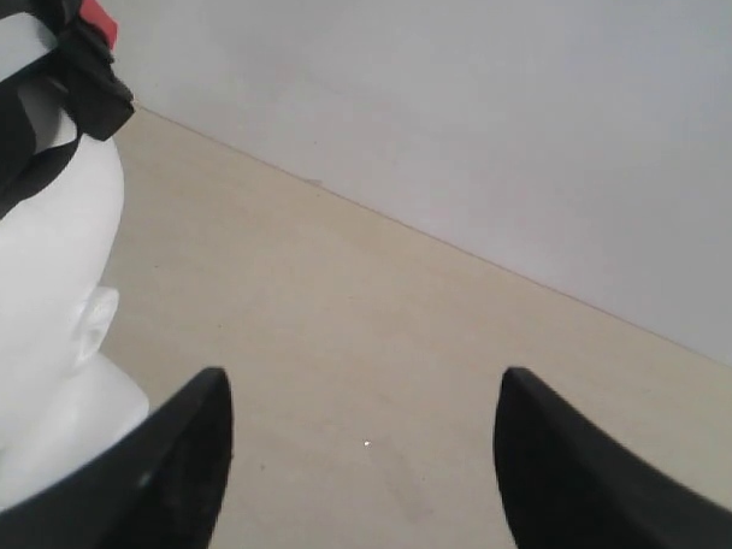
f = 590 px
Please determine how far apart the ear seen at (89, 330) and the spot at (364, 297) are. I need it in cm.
40.8
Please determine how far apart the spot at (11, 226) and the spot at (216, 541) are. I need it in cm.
34.9
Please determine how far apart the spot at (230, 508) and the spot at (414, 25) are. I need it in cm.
46.4
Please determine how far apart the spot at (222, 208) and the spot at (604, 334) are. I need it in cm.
49.7
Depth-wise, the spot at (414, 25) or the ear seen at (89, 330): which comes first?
ear seen at (89, 330)
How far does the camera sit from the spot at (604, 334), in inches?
29.4
